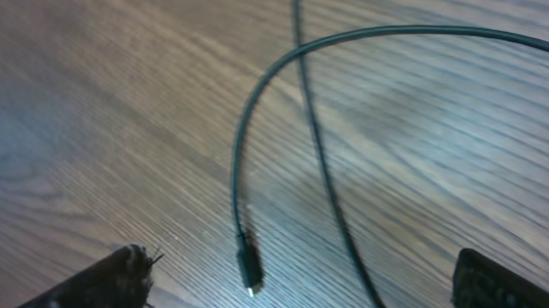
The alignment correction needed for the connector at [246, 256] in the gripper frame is 41 mm to the left and 90 mm down.
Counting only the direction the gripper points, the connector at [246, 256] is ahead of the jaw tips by 98 mm.
